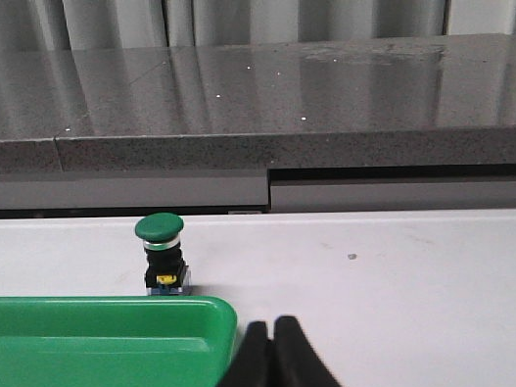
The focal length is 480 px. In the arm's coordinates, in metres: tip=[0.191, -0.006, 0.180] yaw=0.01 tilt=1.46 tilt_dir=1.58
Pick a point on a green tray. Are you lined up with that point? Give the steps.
Green tray: at (73, 382)
Spot straight below the gripper: below the picture
Offset right in the picture ~ -0.146 m
Offset up in the picture ~ 0.164 m
Picture right, in the arm's axes = (cos(yaw), sin(yaw)) = (cos(0.01), sin(0.01)) = (1.000, 0.010)
Picture up, in the arm's axes = (-sin(yaw), cos(yaw)) = (-0.010, 1.000)
Move = offset right * picture right + offset up * picture up = -0.146 * (1.000, 0.010) + 0.164 * (-0.010, 1.000) = (-0.148, 0.163) m
Goal = tip + move = (0.191, -0.006) + (-0.148, 0.163) = (0.043, 0.157) m
Length of the move = sqrt((-0.148)**2 + 0.163**2) = 0.220 m
Lined up (within 0.02 m)? 0.220 >= 0.02, so no
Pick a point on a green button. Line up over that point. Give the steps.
Green button: at (159, 227)
Spot straight below the gripper: below the picture
Offset right in the picture ~ -0.092 m
Offset up in the picture ~ 0.245 m
Picture right, in the arm's axes = (cos(yaw), sin(yaw)) = (cos(0.01), sin(0.01)) = (1.000, 0.010)
Picture up, in the arm's axes = (-sin(yaw), cos(yaw)) = (-0.010, 1.000)
Move = offset right * picture right + offset up * picture up = -0.092 * (1.000, 0.010) + 0.245 * (-0.010, 1.000) = (-0.094, 0.244) m
Goal = tip + move = (0.191, -0.006) + (-0.094, 0.244) = (0.097, 0.238) m
Length of the move = sqrt((-0.094)**2 + 0.244**2) = 0.261 m
Already lined up (within 0.02 m)? 0.261 >= 0.02, so no
